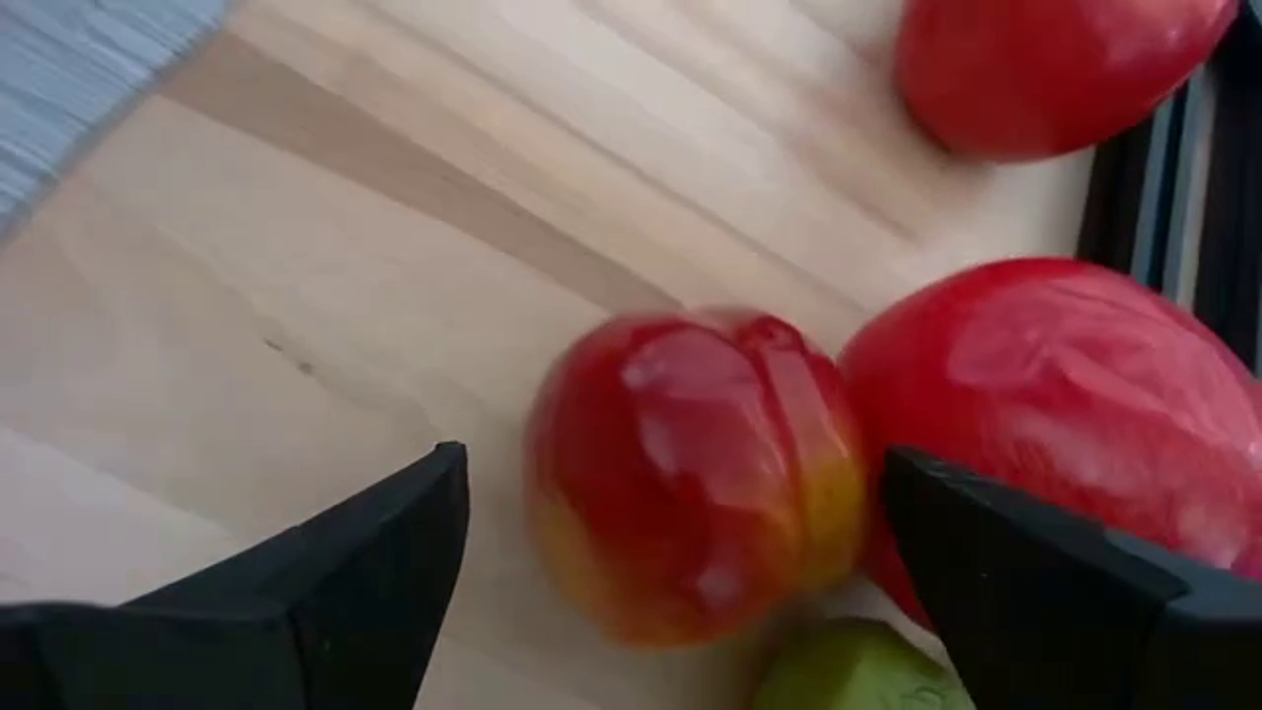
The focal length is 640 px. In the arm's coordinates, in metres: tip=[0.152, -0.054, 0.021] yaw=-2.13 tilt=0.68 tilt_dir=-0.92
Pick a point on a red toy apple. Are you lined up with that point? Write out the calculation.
Red toy apple: at (1032, 75)
Spot straight below the gripper: (690, 467)
Error right in the picture ≈ 0.101 m
Error up in the picture ≈ 0.106 m
Picture right, in the arm's axes = (cos(yaw), sin(yaw)) = (cos(-2.13), sin(-2.13)) = (-0.531, -0.848)
Picture up, in the arm's axes = (-sin(yaw), cos(yaw)) = (0.848, -0.531)
Move = error right · picture right + error up · picture up = 0.101 · (-0.531, -0.848) + 0.106 · (0.848, -0.531) = (0.036, -0.142) m
New position = tip + move = (0.152, -0.054) + (0.036, -0.142) = (0.188, -0.196) m
Length of the move = √(0.036² + (-0.142)²) = 0.146 m
Lined up (within 0.02 m)? 0.146 ≥ 0.02, so no
